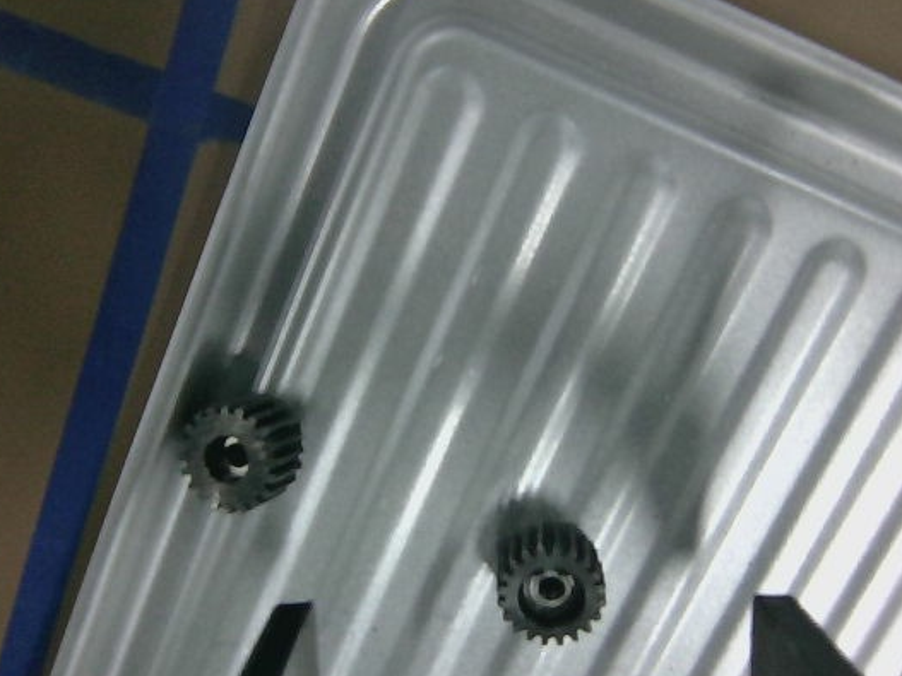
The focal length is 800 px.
In the camera picture, the jaws need to travel toward the bearing gear at x=548, y=563 by going up.
Laterally, the bearing gear at x=548, y=563 lies away from the gripper tips by 0.004 m to the right.
